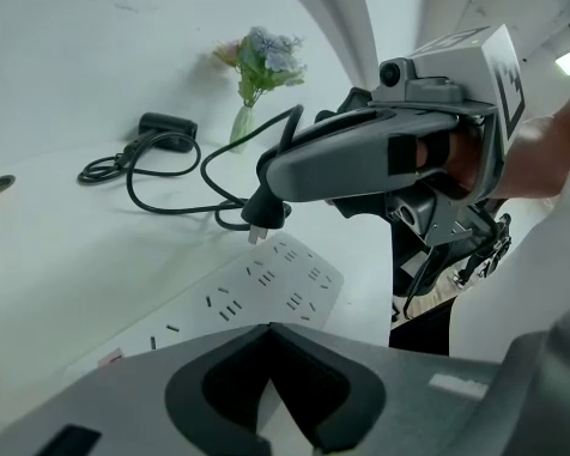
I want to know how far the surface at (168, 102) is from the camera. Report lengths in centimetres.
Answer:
32.8
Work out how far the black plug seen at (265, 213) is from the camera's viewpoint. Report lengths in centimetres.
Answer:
9.9
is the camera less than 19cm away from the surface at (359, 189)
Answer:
yes
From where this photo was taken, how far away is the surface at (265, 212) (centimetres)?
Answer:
9.9
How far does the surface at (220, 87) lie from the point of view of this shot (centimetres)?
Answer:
41.5
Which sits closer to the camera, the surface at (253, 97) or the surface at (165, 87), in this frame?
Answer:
surface at (165, 87)
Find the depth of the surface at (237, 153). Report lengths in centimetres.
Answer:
47.4
